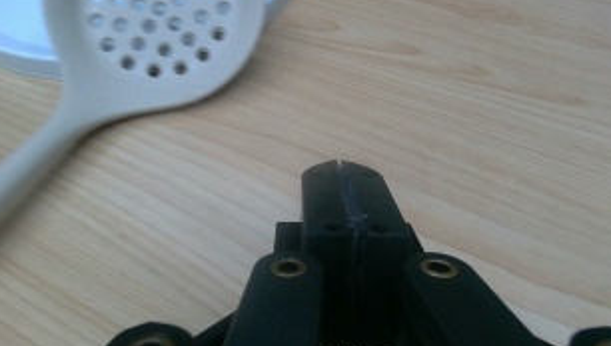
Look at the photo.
Give me the range from the camera to the surface at x=352, y=225.
[A] 0.142 m [B] 0.411 m [C] 0.241 m [D] 0.083 m
[D]

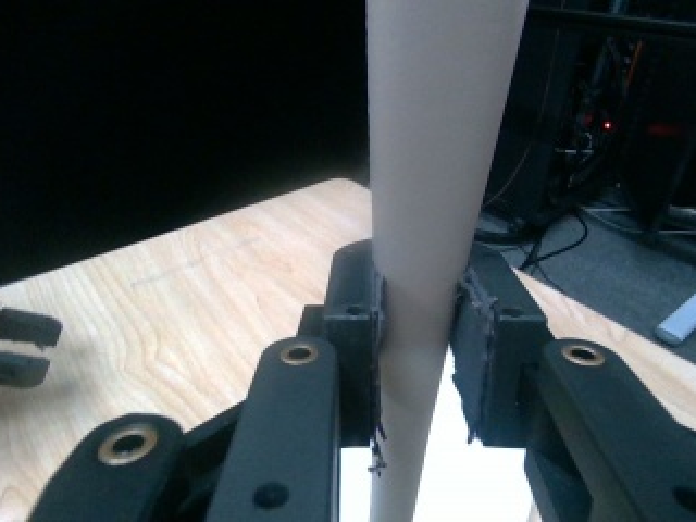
Give me the range from the camera to the surface at x=623, y=318.
[A] 1.314 m [B] 5.827 m [C] 12.270 m [D] 2.767 m
[A]

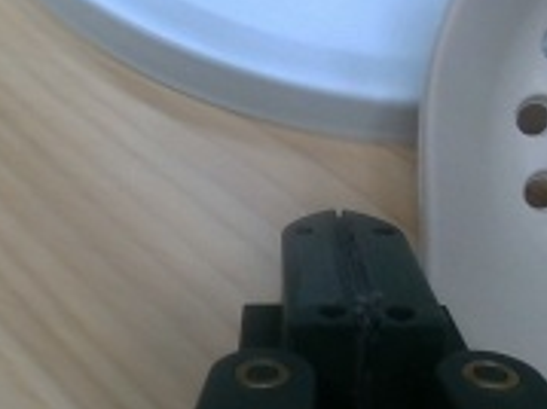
Give me the range from the camera to the surface at x=218, y=62.
[A] 0.122 m [B] 0.252 m
[A]

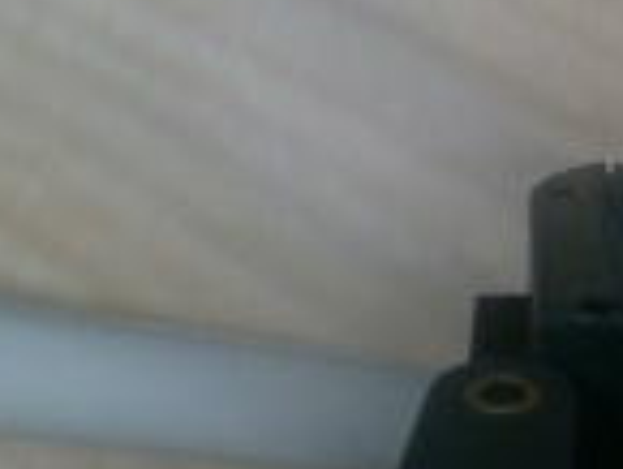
Give me the range from the camera to the surface at x=543, y=169.
[A] 0.126 m [B] 0.229 m [C] 0.419 m
[A]

